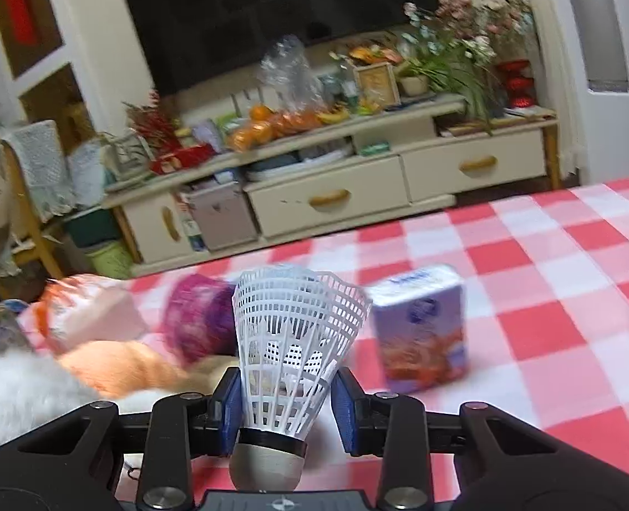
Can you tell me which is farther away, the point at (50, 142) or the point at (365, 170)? the point at (50, 142)
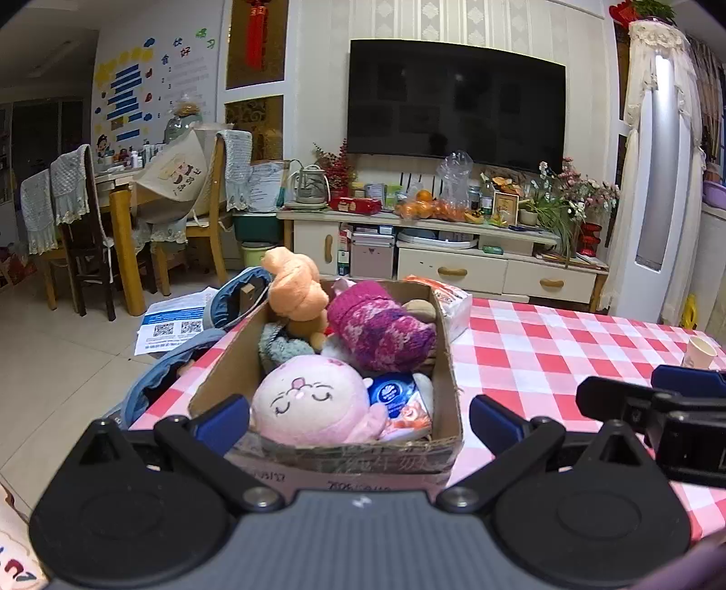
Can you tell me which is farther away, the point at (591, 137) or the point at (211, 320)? the point at (591, 137)
